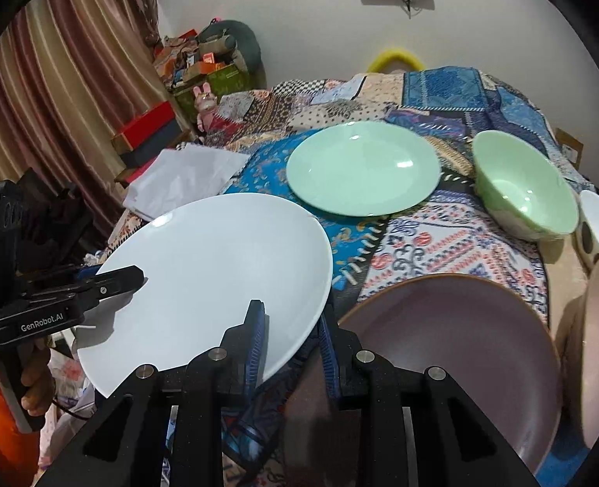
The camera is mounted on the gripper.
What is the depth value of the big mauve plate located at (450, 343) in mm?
123mm

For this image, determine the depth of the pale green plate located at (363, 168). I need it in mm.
270mm

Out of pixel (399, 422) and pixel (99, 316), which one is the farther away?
pixel (99, 316)

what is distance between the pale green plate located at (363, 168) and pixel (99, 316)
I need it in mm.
304mm

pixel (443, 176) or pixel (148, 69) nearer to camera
pixel (443, 176)

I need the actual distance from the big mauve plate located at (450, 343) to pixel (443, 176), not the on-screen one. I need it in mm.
180mm

